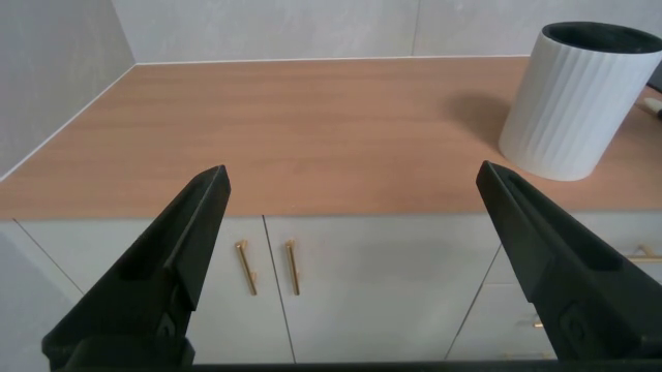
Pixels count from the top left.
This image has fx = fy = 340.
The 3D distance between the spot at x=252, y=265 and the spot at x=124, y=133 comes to 14.6 inches.
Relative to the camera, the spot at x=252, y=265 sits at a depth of 24.2 inches.
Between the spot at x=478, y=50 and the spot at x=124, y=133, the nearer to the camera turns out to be the spot at x=124, y=133.
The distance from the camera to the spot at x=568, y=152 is 19.5 inches.
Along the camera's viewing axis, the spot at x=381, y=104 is 28.9 inches out.
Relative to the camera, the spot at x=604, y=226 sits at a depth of 21.6 inches.
